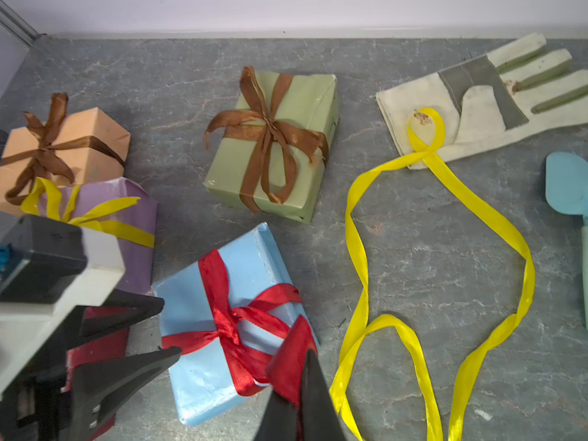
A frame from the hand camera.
From the hand's current position, the white work glove at (493, 101) is to the right.
Relative to where the jaws point in the wrist view, the white work glove at (493, 101) is 5.2cm up.
The white work glove at (493, 101) lies ahead of the gripper tips, along the gripper axis, by 33.1cm.
Taken left-right from the claw, the tied yellow bow at (98, 211) is located 24.7cm left.
The Euclidean distance from the gripper fingertips to the red ribbon at (230, 326) is 17.5cm.
